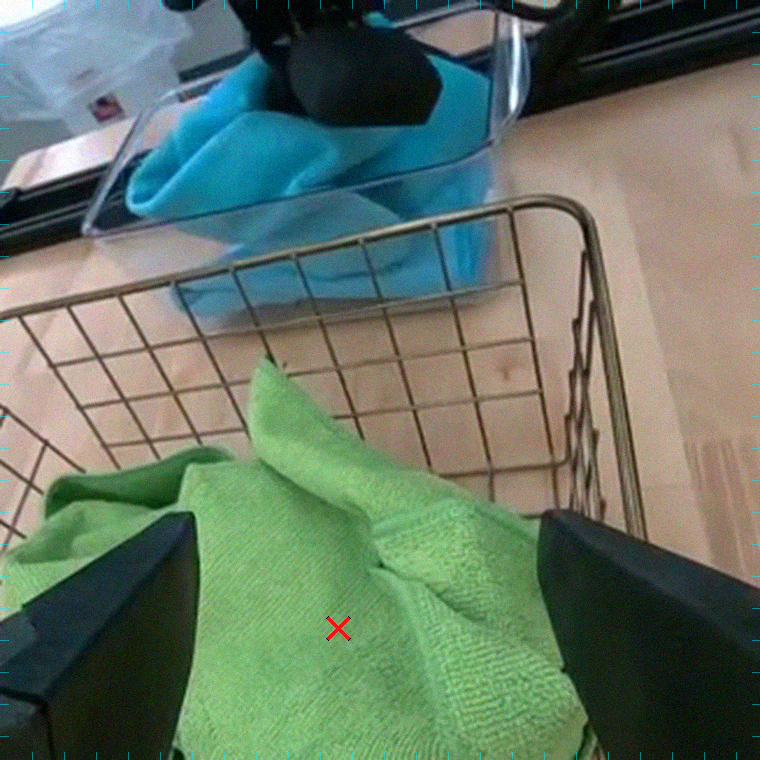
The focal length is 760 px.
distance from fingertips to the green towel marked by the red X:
18.4 cm
